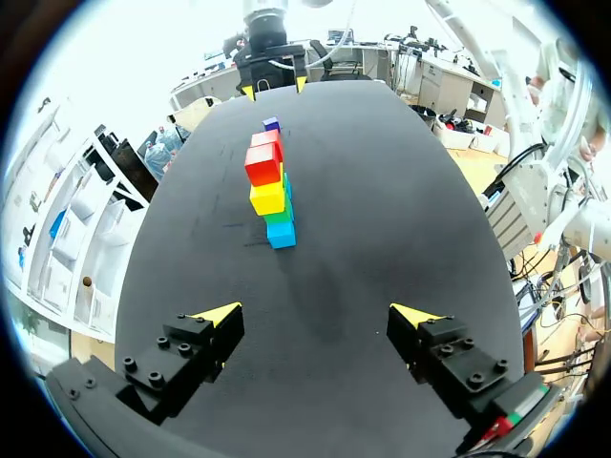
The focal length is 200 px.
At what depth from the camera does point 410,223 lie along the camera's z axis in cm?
26.1

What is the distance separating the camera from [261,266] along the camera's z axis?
0.252m

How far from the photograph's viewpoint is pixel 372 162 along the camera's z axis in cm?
33.3

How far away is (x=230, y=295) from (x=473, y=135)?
2208 millimetres

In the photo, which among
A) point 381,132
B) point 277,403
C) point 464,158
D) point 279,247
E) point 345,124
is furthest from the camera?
point 464,158

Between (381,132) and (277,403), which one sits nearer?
(277,403)

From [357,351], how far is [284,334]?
0.276ft

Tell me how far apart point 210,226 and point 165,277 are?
0.117 meters

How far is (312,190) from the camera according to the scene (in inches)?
12.23

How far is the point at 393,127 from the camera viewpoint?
393 mm

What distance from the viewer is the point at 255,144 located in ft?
0.654

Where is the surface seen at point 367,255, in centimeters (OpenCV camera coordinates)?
(6.6, 2.7, 24.5)

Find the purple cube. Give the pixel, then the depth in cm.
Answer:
(271, 123), 39.2 cm

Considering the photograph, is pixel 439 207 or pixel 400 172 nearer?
pixel 439 207

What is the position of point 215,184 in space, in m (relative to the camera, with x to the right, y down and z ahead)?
(-0.193, -0.095, 0.350)

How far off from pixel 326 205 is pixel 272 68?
1.935 m

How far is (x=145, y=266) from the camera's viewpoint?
0.885 ft

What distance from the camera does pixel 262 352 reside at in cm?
19.5
